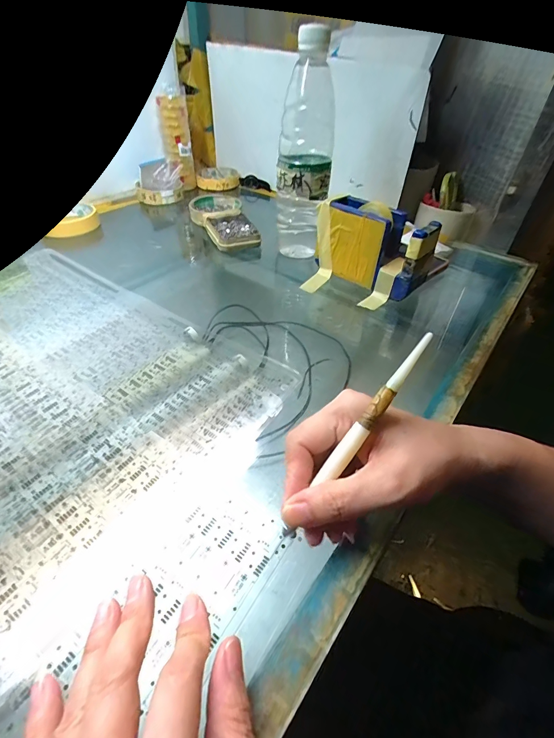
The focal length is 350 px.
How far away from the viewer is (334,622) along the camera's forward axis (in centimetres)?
18.3

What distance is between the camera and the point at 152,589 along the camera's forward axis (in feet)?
0.592

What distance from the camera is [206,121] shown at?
2.325 feet

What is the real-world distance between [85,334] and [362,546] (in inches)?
12.17

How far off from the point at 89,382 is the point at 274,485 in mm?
183

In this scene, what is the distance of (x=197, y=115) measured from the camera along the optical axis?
706 millimetres

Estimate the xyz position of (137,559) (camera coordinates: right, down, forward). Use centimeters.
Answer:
(-7.8, 10.6, 19.7)

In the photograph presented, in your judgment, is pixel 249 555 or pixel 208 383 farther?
pixel 208 383

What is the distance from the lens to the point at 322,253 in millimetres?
443

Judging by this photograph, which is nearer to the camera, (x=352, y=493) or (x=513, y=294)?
(x=352, y=493)

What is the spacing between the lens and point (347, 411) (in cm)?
19.9

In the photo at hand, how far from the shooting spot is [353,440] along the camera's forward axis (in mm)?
192

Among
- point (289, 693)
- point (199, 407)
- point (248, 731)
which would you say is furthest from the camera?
point (199, 407)

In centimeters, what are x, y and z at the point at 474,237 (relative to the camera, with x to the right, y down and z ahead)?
(33.6, -22.3, 59.8)

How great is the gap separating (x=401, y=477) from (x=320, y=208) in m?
0.335

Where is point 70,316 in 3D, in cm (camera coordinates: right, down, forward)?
(-21.6, -5.4, 36.7)

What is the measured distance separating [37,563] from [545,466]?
0.988 ft

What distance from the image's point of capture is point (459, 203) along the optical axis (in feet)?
1.938

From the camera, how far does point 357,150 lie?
550 mm

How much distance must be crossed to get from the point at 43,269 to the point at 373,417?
452 millimetres

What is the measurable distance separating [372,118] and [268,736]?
2.106 ft

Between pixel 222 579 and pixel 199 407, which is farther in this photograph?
pixel 199 407

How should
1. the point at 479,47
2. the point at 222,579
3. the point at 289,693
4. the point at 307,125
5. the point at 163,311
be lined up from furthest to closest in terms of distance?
1. the point at 479,47
2. the point at 307,125
3. the point at 163,311
4. the point at 222,579
5. the point at 289,693
